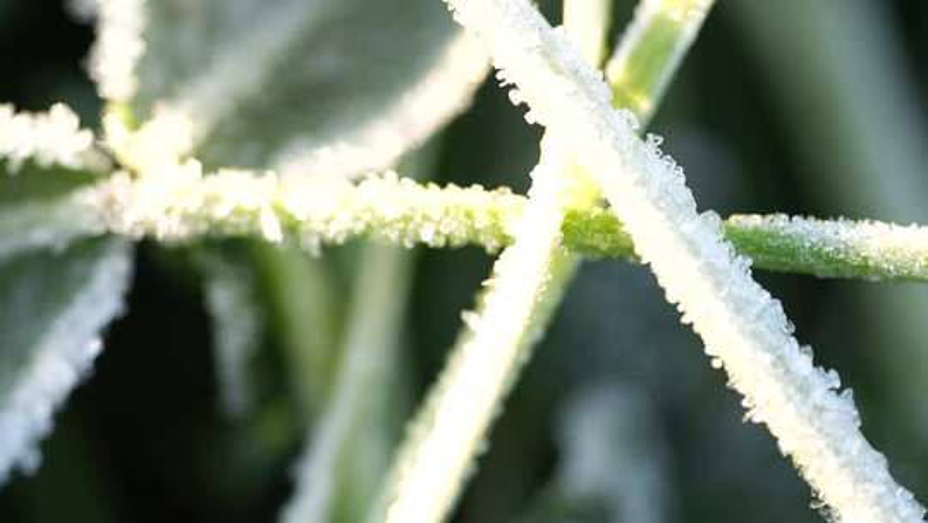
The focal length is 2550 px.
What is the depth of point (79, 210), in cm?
12.2
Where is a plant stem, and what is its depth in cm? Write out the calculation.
Location: (433, 222)
Edges: (7, 209), (921, 243)
Span in pixels = sqrt((921 - 7)**2 + (243 - 209)**2) = 915 px
Physical span ~ 3.9 cm
Distance from the camera = focal length * physical span / span in pixels = 2550 * 3.9 / 915 = 10.9 cm
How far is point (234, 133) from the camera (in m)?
0.13
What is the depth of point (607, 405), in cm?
14.9
